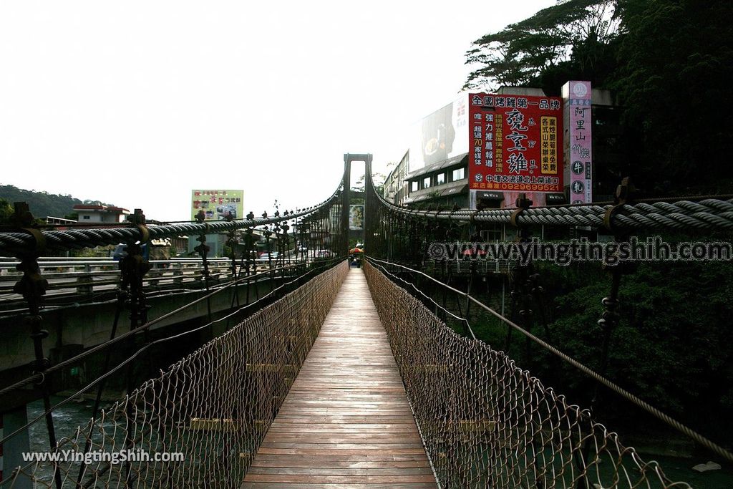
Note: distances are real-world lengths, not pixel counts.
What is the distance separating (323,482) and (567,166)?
20.5 metres

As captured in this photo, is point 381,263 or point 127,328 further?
point 381,263

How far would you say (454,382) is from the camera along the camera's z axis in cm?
193

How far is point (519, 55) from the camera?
29.1 m

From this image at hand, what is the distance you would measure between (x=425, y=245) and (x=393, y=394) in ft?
4.68

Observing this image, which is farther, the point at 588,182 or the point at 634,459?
the point at 588,182

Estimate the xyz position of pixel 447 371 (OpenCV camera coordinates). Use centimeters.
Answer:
(37, 58, 206)

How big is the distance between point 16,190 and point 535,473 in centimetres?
1835

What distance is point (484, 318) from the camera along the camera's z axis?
1952cm

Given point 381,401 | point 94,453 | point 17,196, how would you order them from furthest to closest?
point 17,196 → point 381,401 → point 94,453

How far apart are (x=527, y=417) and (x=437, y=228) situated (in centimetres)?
278

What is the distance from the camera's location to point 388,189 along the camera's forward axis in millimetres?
47438

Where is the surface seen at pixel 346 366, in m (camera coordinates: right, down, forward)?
(-0.18, 1.10, 4.09)

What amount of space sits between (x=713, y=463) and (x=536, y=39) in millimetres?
23559

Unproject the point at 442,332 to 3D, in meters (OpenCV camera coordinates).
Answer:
(0.36, 0.41, 2.13)

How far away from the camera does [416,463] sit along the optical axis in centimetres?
226

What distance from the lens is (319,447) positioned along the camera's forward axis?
7.98 feet

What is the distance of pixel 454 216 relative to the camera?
303 cm

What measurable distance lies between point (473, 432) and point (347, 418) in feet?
4.53

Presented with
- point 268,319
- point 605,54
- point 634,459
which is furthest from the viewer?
point 605,54

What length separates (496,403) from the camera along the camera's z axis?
4.81 feet

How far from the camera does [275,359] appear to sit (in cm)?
289

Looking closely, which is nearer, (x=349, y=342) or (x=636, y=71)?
(x=349, y=342)
